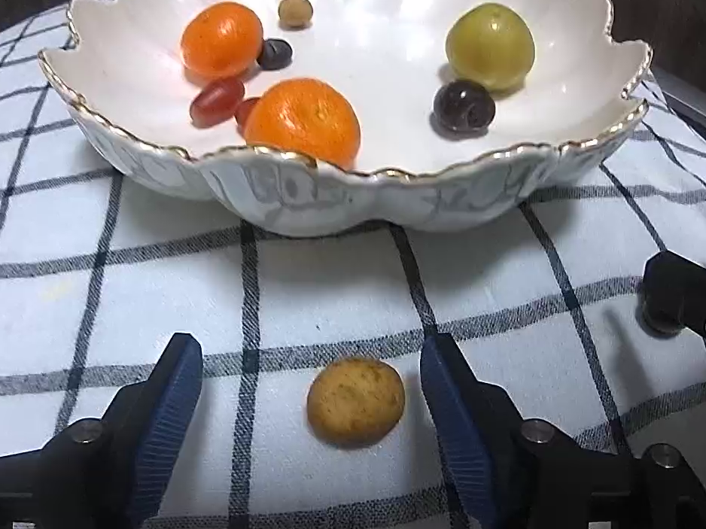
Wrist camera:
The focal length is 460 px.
- Of the two, the tan fruit and the checked cloth, which one is farther back?
- My answer is the checked cloth.
- Ignore everything else; how wide is the tan fruit? Use meters.
- It measures about 0.027m.
- Distance of the checked cloth seen at column 16, row 314 relative to the tan fruit seen at column 356, row 401? Use meters.
- It's about 0.135m.
